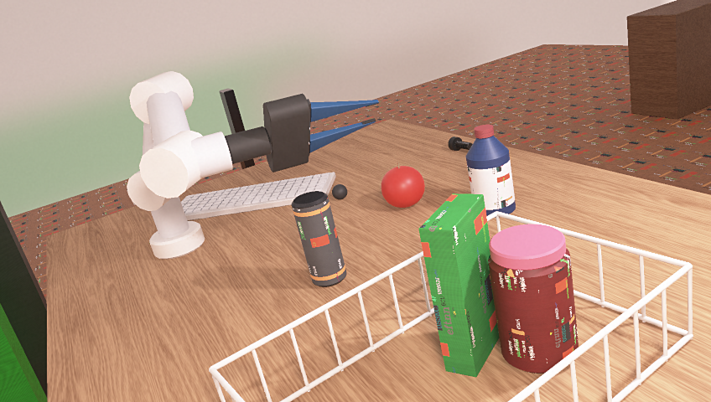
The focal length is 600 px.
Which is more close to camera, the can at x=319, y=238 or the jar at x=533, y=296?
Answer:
The jar.
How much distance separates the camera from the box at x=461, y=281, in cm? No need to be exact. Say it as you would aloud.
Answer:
Fifty-nine centimetres.
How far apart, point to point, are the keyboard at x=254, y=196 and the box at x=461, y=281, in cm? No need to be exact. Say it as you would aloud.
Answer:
Seventy-six centimetres.
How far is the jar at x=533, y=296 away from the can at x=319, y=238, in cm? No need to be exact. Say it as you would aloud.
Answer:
Thirty-five centimetres.
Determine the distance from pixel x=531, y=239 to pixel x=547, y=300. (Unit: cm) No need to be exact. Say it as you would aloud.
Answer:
Six centimetres.
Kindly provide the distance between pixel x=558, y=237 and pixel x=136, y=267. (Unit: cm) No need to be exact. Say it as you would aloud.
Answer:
Seventy-nine centimetres.
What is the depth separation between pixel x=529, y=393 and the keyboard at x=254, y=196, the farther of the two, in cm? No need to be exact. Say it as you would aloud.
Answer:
Eighty-one centimetres.
